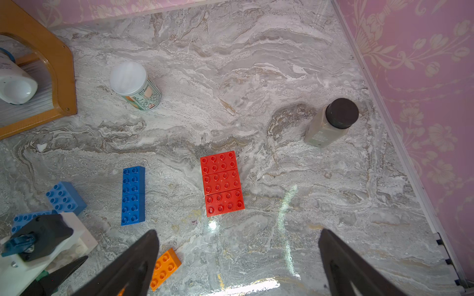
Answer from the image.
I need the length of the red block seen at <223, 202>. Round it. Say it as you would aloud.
Six centimetres.

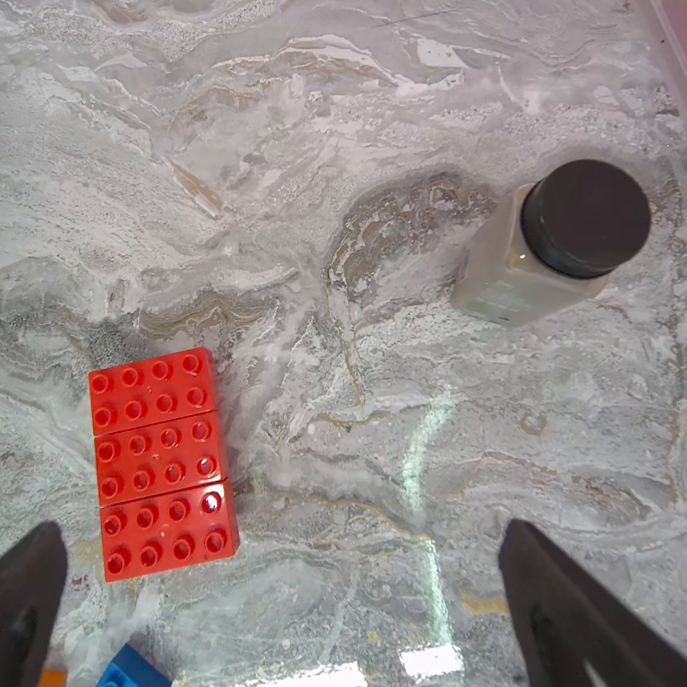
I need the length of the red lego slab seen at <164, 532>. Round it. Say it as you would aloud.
Seven centimetres.

